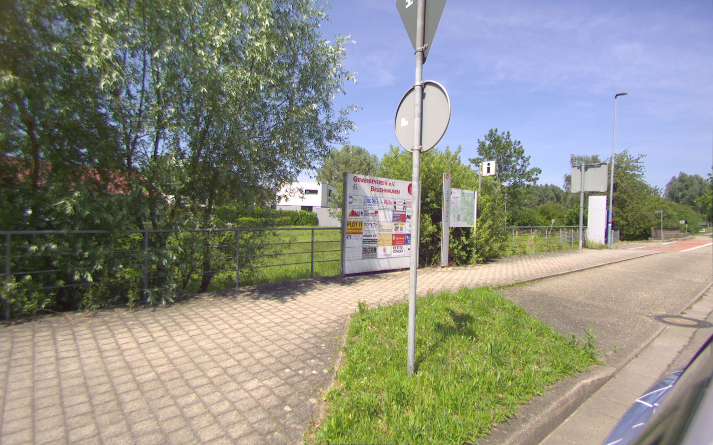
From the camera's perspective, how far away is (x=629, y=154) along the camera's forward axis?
123 feet

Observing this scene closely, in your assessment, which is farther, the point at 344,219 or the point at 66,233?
the point at 344,219

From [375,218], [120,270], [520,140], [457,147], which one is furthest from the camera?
[520,140]

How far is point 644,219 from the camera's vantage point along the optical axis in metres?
37.9

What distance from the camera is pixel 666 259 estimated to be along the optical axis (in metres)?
14.1

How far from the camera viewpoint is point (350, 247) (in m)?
7.75

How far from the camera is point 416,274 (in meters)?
8.42

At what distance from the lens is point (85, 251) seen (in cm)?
499

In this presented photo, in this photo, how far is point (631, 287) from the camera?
8100 millimetres

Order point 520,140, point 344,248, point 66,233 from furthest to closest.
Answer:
point 520,140 > point 344,248 > point 66,233

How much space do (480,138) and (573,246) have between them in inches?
1451

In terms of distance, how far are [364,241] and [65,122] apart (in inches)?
212

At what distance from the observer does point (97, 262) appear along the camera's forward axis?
4793 millimetres

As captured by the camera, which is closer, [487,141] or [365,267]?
[365,267]

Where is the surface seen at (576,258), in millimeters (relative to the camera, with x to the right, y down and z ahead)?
(7660, 1323, 12559)

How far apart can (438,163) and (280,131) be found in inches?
217

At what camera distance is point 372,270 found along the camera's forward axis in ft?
27.6

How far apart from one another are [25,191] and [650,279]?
12.8 metres

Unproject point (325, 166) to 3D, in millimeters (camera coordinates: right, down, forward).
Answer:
(-617, -1162, 8569)

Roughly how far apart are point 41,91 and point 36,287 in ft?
7.33

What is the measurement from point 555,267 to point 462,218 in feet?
9.35

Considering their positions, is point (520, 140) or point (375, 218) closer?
point (375, 218)

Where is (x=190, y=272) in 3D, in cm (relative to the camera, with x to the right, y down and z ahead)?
(-254, 82, 580)
